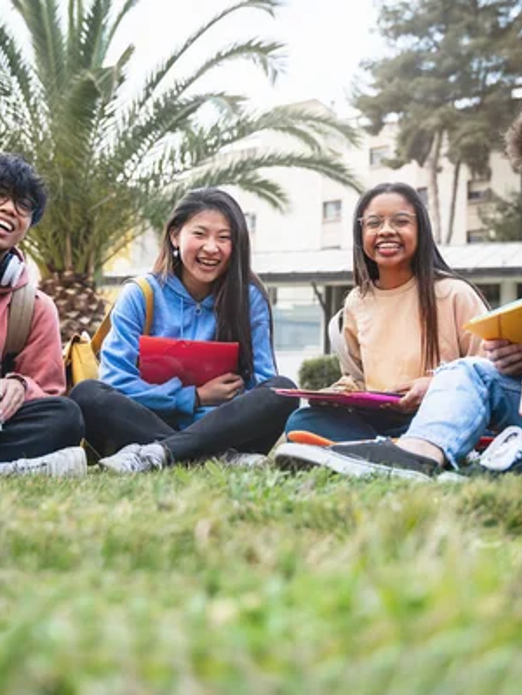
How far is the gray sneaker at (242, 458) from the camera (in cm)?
408.6
